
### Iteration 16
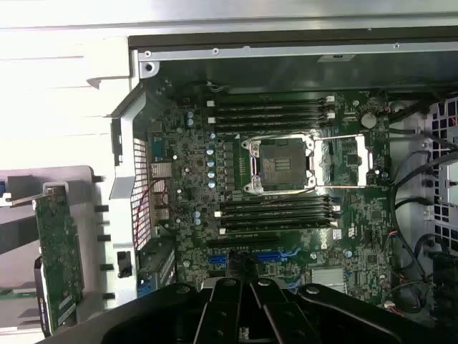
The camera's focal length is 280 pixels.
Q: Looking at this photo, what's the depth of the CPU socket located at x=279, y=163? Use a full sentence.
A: Along the camera's viewing axis, the CPU socket located at x=279, y=163 is 358 millimetres out.
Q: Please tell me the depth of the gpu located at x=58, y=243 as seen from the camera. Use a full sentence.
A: The gpu located at x=58, y=243 has a depth from the camera of 312 millimetres.
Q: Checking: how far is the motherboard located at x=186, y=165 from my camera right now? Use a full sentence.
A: The distance between the lens and the motherboard located at x=186, y=165 is 356 millimetres.
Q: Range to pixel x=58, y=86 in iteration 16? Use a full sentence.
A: Looking through the camera, pixel x=58, y=86 in iteration 16 is about 367 millimetres away.

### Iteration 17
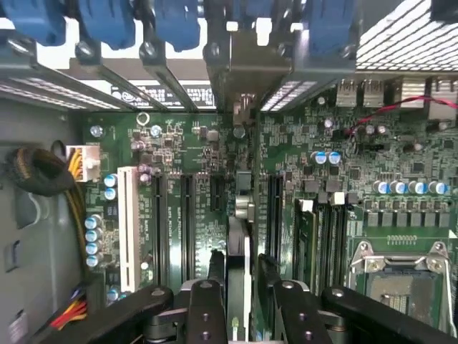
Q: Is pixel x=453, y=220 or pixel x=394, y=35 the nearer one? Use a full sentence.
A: Of pixel x=453, y=220 and pixel x=394, y=35, the one in front from the camera's view is pixel x=394, y=35.
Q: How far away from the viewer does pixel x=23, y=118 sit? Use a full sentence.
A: The range from the camera to pixel x=23, y=118 is 149 millimetres.
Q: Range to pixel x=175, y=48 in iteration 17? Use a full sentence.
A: Relative to the camera, pixel x=175, y=48 in iteration 17 sits at a depth of 83 millimetres.
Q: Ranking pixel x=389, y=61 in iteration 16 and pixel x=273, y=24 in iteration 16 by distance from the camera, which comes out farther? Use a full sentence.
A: Out of pixel x=389, y=61 in iteration 16 and pixel x=273, y=24 in iteration 16, the one further from the camera is pixel x=389, y=61 in iteration 16.
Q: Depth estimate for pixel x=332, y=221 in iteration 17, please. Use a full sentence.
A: In camera coordinates, pixel x=332, y=221 in iteration 17 has a depth of 200 millimetres.
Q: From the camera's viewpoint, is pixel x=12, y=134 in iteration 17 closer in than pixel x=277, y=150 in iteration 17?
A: yep
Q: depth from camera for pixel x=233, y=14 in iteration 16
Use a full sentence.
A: From the lens, pixel x=233, y=14 in iteration 16 is about 206 millimetres away.
